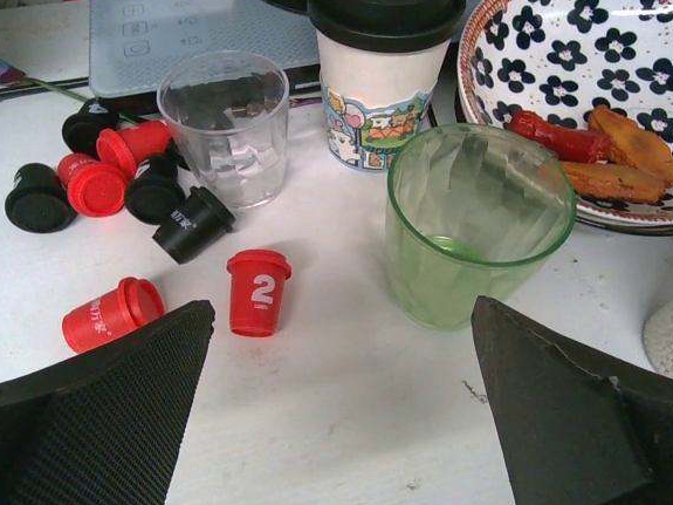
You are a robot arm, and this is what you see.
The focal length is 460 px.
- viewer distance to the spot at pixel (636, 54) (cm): 32.9
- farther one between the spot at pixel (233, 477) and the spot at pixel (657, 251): spot at pixel (657, 251)
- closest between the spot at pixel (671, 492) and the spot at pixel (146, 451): spot at pixel (671, 492)
